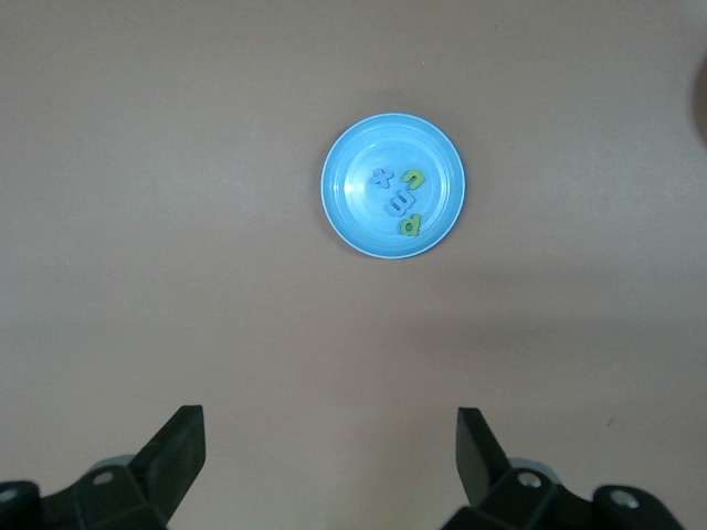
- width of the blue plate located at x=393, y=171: 198 mm
